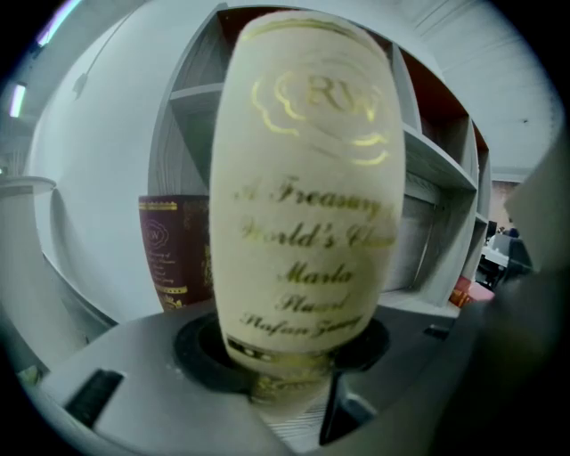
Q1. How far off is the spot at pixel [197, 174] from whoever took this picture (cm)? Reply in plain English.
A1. Roughly 17.6 cm.

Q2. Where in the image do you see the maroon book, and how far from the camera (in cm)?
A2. [175, 249], 9.2 cm

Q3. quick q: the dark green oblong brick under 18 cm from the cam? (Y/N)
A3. I can't see the dark green oblong brick here.

